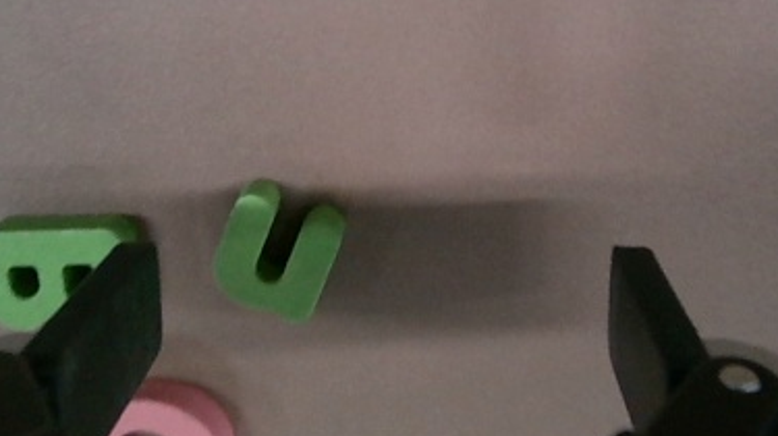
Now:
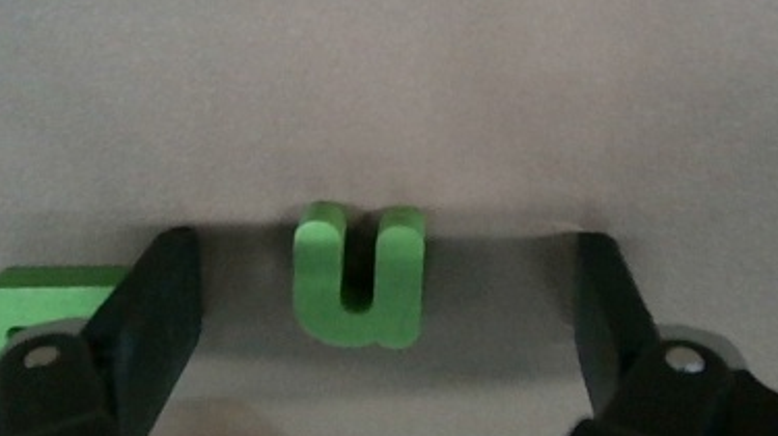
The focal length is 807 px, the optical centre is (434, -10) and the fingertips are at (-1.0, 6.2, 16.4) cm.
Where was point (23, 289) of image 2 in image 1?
[21, 233]
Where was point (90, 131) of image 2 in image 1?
[65, 95]
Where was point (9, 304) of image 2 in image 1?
[9, 245]
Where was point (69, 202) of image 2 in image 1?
[49, 157]
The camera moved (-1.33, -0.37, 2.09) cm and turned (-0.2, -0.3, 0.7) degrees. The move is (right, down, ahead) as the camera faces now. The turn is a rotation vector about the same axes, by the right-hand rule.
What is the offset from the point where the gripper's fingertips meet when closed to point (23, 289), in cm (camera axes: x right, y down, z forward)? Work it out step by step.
Match in image 1: (21, 233)
Lens distortion: small
With the camera's turn undone = (21, 233) rotated by (0.2, 0.3, -0.7) degrees = (30, 234)
Disparity in y = 234 − 289 = -55 px
Pixels from centre = 234 − (-10) = 244 px
Depth = (focal length × move down − pixels from centre × move ahead) ÷ disparity = (807 × (-0.37) − 244 × 2.09) ÷ (-55) = (-298.59 − 509.96) ÷ (-55) = -808.55 ÷ (-55) = 14.7 cm
Right of the camera = (x − centre x) × depth ÷ focal length = (23 − 434) × 14.7 ÷ 807 = -7.5 cm
Down from the camera = (y − centre y) × depth ÷ focal length = (289 − (-10)) × 14.7 ÷ 807 = 5.4 cm
From the fingertips = (right, down, depth) − fingertips = (-7.5, 5.4, 14.7) − (-1.0, 6.2, 16.4) = (-6.5, -0.8, -1.7) cm
Would the fingertips close on that exact spot? no
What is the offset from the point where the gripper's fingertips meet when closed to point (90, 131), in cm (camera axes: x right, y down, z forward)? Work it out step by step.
Match in image 1: (65, 95)
Lens distortion: small
With the camera's turn undone = (65, 95) rotated by (0.2, 0.3, -0.7) degrees = (72, 96)
Disparity in y = 96 − 131 = -35 px
Pixels from centre = 96 − (-10) = 106 px
Depth = (focal length × move down − pixels from centre × move ahead) ÷ disparity = (807 × (-0.37) − 106 × 2.09) ÷ (-35) = (-298.59 − 221.54) ÷ (-35) = -520.13 ÷ (-35) = 14.9 cm
Right of the camera = (x − centre x) × depth ÷ focal length = (90 − 434) × 14.9 ÷ 807 = -6.4 cm
Down from the camera = (y − centre y) × depth ÷ focal length = (131 − (-10)) × 14.9 ÷ 807 = 2.6 cm
From the fingertips = (right, down, depth) − fingertips = (-6.4, 2.6, 14.9) − (-1.0, 6.2, 16.4) = (-5.4, -3.6, -1.5) cm
Would the fingertips close on that exact spot? no
